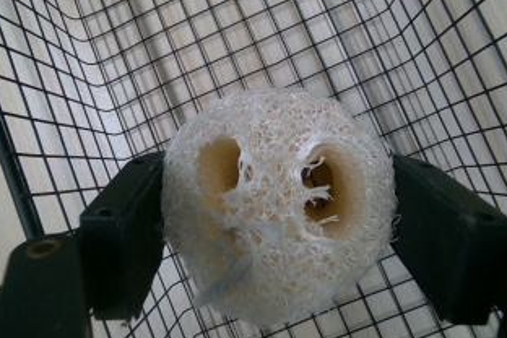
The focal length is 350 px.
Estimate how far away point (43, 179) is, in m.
0.183
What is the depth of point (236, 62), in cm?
17.5
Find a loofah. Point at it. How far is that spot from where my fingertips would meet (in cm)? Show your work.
Where the fingertips would meet: pixel (269, 169), depth ≈ 11.2 cm
Loofah: pixel (278, 194), depth ≈ 8.0 cm
Forward = object depth - fingertip depth = 8.0 - 11.2 = -3.2 cm
Right of the fingertips ≈ 0.0 cm
Down from the fingertips ≈ 0.4 cm
Distance = sqrt(forward^2 + right^2 + down^2) = sqrt((-3.2)^2 + 0.0^2 + 0.4^2) = 3.2 cm
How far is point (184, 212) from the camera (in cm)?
8.6
